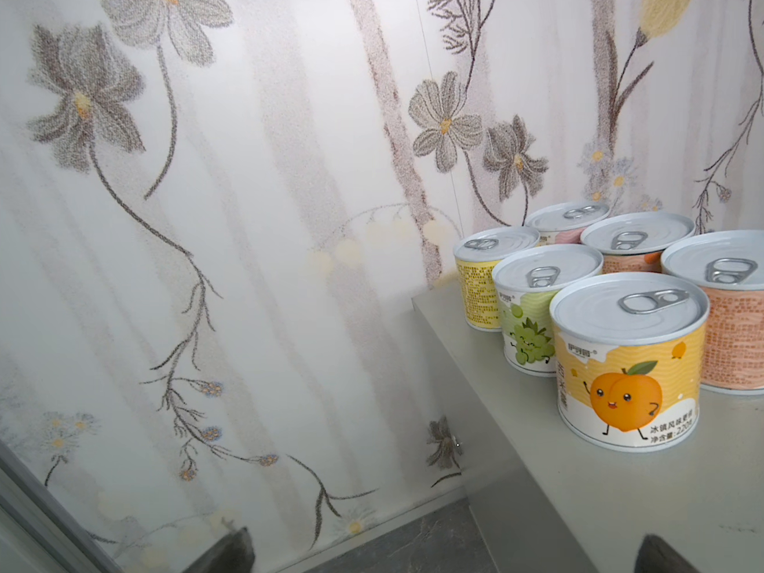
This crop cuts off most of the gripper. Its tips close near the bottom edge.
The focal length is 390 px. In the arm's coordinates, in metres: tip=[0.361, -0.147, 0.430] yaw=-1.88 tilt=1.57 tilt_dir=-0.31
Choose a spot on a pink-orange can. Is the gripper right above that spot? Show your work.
Pink-orange can: pixel (748, 320)
Spot straight below the gripper: below the picture
Error right in the picture ≈ 0.154 m
Error up in the picture ≈ 0.112 m
Picture right, in the arm's axes = (cos(yaw), sin(yaw)) = (cos(-1.88), sin(-1.88)) = (-0.304, -0.953)
Picture up, in the arm's axes = (-sin(yaw), cos(yaw)) = (0.953, -0.304)
Move = error right × picture right + error up × picture up = 0.154 × (-0.304, -0.953) + 0.112 × (0.953, -0.304) = (0.060, -0.181) m
Goal = tip + move = (0.361, -0.147) + (0.060, -0.181) = (0.421, -0.328) m
Distance to move = √(0.060² + (-0.181)²) = 0.191 m
Lined up (within 0.02 m)? 0.191 ≥ 0.02, so no
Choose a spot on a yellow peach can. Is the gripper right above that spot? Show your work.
Yellow peach can: pixel (629, 356)
Spot straight below the gripper: below the picture
Error right in the picture ≈ 0.086 m
Error up in the picture ≈ 0.089 m
Picture right, in the arm's axes = (cos(yaw), sin(yaw)) = (cos(-1.88), sin(-1.88)) = (-0.304, -0.953)
Picture up, in the arm's axes = (-sin(yaw), cos(yaw)) = (0.953, -0.304)
Move = error right × picture right + error up × picture up = 0.086 × (-0.304, -0.953) + 0.089 × (0.953, -0.304) = (0.059, -0.109) m
Goal = tip + move = (0.361, -0.147) + (0.059, -0.109) = (0.420, -0.256) m
Distance to move = √(0.059² + (-0.109)²) = 0.124 m
Lined up (within 0.02 m)? 0.124 ≥ 0.02, so no
